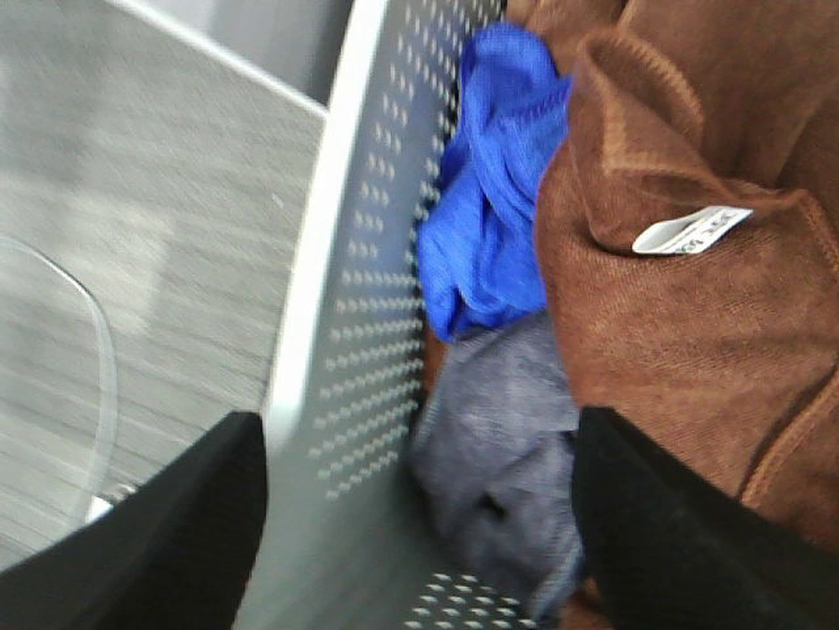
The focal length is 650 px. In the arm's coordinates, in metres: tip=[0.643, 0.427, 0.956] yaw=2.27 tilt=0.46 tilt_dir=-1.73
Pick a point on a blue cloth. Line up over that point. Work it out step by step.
Blue cloth: at (476, 255)
Going straight down, the gripper lands at: (519, 361)
Offset right in the image ≈ -0.021 m
Offset up in the image ≈ 0.042 m
Image right, in the arm's axes = (cos(yaw), sin(yaw)) = (cos(2.27), sin(2.27)) = (-0.644, 0.765)
Image up, in the arm's axes = (-sin(yaw), cos(yaw)) = (-0.765, -0.644)
Move = offset right × image right + offset up × image up = -0.021 × (-0.644, 0.765) + 0.042 × (-0.765, -0.644) = (-0.019, -0.043) m
New position = tip + move = (0.643, 0.427) + (-0.019, -0.043) = (0.624, 0.384) m
Distance to move = √((-0.019)² + (-0.043)²) = 0.047 m
Already lined up (within 0.02 m)? 0.047 ≥ 0.02, so no
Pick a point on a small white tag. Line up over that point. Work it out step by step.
Small white tag: at (688, 235)
Going straight down, the gripper lands at: (519, 361)
Offset right in the image ≈ 0.056 m
Offset up in the image ≈ 0.047 m
Image right, in the arm's axes = (cos(yaw), sin(yaw)) = (cos(2.27), sin(2.27)) = (-0.644, 0.765)
Image up, in the arm's axes = (-sin(yaw), cos(yaw)) = (-0.765, -0.644)
Move = offset right × image right + offset up × image up = 0.056 × (-0.644, 0.765) + 0.047 × (-0.765, -0.644) = (-0.072, 0.013) m
New position = tip + move = (0.643, 0.427) + (-0.072, 0.013) = (0.571, 0.440) m
Distance to move = √((-0.072)² + 0.013²) = 0.073 m
Already lined up (within 0.02 m)? 0.073 ≥ 0.02, so no
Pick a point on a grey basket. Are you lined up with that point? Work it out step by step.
Grey basket: at (350, 557)
Going straight down, the gripper lands at: (519, 361)
Offset right in the image ≈ -0.063 m
Offset up in the image ≈ -0.079 m
Image right, in the arm's axes = (cos(yaw), sin(yaw)) = (cos(2.27), sin(2.27)) = (-0.644, 0.765)
Image up, in the arm's axes = (-sin(yaw), cos(yaw)) = (-0.765, -0.644)
Move = offset right × image right + offset up × image up = -0.063 × (-0.644, 0.765) + (-0.079) × (-0.765, -0.644) = (0.101, 0.003) m
New position = tip + move = (0.643, 0.427) + (0.101, 0.003) = (0.744, 0.430) m
Distance to move = √(0.101² + 0.003²) = 0.101 m
Lined up (within 0.02 m)? 0.101 ≥ 0.02, so no
